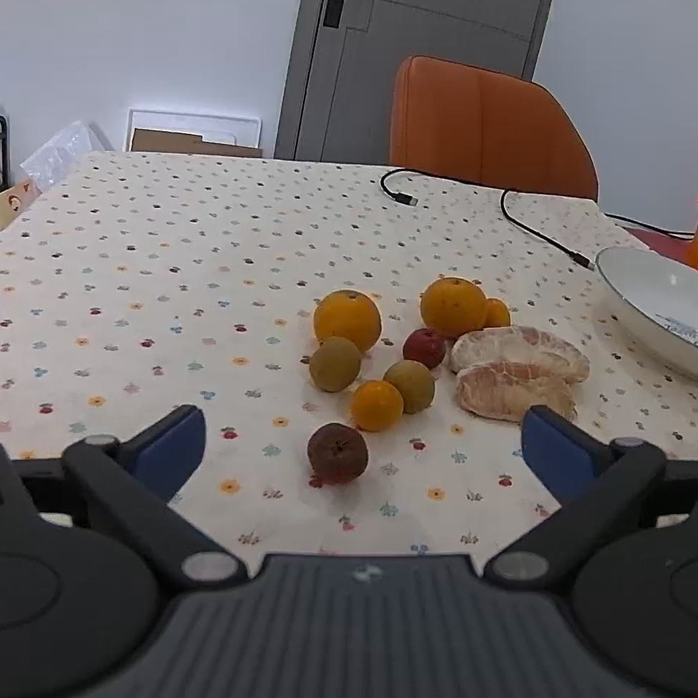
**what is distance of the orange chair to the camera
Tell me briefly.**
Close to 0.884 meters.

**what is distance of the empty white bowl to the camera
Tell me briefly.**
Close to 0.454 meters.

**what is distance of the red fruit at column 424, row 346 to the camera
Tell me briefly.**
Close to 0.307 meters.

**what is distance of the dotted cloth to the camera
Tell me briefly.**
Close to 0.350 meters.

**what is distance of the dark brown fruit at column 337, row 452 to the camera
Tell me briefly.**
Close to 0.214 meters.

